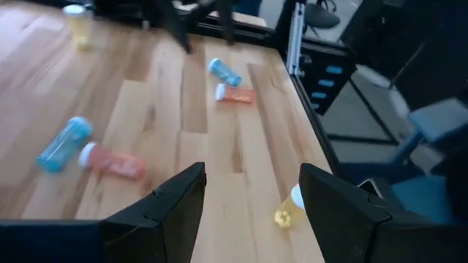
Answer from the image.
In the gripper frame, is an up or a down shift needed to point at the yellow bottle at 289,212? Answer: down
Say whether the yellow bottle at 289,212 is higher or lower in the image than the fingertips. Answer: lower
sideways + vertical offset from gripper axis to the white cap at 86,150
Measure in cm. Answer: left by 16.9 centimeters / down by 4.7 centimeters
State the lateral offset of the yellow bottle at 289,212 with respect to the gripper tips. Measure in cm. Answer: right by 5.0 centimeters
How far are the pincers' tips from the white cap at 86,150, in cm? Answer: approx. 21.9 centimeters
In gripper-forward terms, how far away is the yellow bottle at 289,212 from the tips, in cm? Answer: approx. 12.0 centimeters
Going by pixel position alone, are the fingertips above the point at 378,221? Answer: yes
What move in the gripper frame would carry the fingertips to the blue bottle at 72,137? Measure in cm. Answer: left by 19.5 centimeters / down by 4.0 centimeters / forward by 15.0 centimeters
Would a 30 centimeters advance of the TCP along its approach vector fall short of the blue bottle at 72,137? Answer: no
